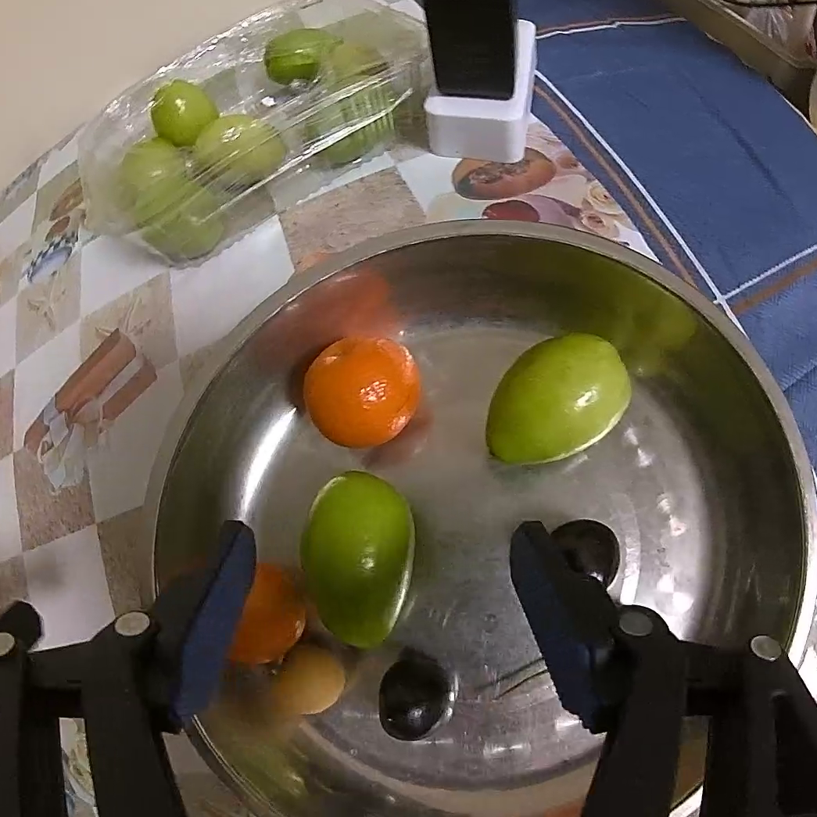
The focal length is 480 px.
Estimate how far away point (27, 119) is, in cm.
29.7
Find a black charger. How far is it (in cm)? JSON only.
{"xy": [466, 4], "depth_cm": 14.0}
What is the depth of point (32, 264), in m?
0.271
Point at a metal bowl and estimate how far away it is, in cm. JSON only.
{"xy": [700, 484], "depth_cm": 14.4}
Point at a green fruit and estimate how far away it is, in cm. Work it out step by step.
Pixel: (566, 392)
Opposite edges: (527, 349), (578, 451)
Size in the image = √((578 - 527)² + (451 - 349)²) = 114 px
Physical size ≈ 3.5 cm
Distance from the camera = focal length · physical size / size in the image = 480 · 3.5 / 114 = 14.7 cm
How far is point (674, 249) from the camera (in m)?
0.177
